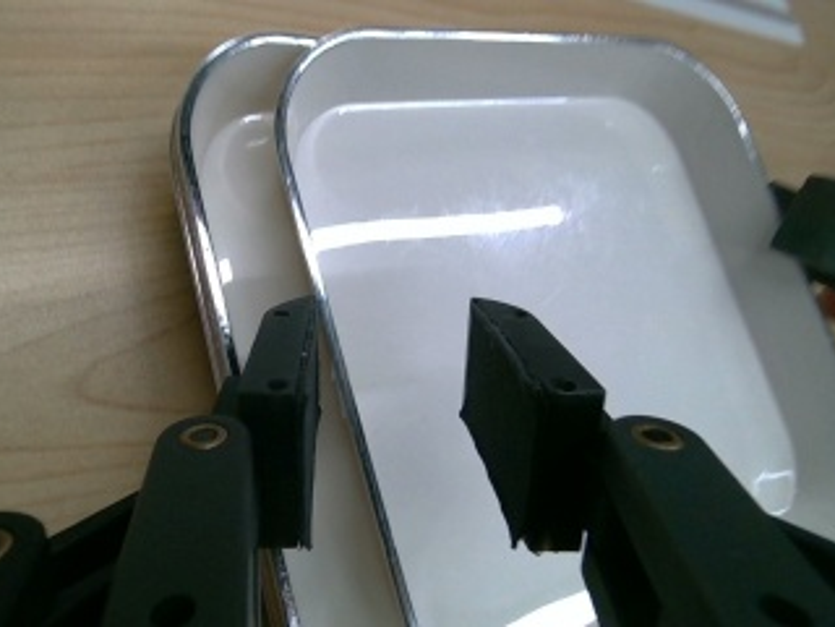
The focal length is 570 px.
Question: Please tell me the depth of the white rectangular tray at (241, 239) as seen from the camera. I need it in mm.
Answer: ~124 millimeters

